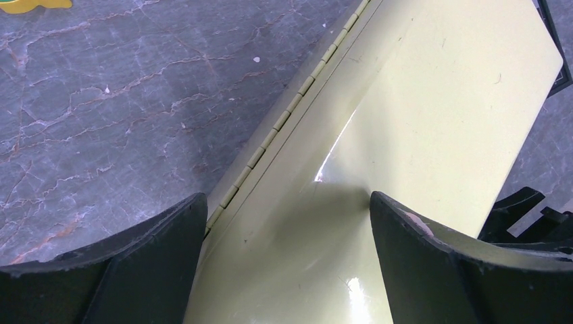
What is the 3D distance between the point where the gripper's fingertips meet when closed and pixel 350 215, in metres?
0.034

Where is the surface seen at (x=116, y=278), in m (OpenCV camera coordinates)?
(-0.042, 0.028, 0.070)

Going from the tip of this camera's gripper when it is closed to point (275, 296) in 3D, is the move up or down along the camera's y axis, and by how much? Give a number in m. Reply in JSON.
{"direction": "down", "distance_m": 0.045}

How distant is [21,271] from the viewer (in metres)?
0.047

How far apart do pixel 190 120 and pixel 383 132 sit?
22.3 cm

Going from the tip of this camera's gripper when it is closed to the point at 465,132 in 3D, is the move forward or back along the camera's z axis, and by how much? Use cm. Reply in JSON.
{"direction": "forward", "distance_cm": 3.2}

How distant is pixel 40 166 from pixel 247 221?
0.258 meters

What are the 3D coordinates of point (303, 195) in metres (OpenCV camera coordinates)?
(0.006, 0.016, 0.141)

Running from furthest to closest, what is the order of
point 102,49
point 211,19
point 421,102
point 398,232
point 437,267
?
1. point 211,19
2. point 102,49
3. point 421,102
4. point 398,232
5. point 437,267

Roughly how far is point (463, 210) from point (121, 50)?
0.335 m

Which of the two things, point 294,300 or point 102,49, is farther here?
point 102,49

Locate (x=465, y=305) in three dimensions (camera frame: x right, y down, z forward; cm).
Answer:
(4.2, 3.4, 6.9)

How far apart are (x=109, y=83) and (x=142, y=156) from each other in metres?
0.080

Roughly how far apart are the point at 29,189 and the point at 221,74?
0.213 m

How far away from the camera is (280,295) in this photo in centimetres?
13.9

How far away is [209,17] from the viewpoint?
0.319m

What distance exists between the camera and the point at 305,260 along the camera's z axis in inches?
5.65

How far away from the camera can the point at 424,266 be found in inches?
3.54

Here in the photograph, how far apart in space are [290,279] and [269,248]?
0.063 ft

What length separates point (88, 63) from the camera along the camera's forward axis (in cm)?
28.5

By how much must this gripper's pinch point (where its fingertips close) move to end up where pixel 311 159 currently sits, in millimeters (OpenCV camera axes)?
(12, -20, -7)

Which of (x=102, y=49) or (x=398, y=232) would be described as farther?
(x=102, y=49)

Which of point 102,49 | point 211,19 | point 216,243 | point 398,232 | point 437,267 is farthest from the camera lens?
point 211,19

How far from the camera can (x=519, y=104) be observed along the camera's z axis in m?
0.202

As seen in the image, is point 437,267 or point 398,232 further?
point 398,232

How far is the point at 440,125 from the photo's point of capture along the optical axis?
172mm

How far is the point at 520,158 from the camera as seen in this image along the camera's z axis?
1.462ft
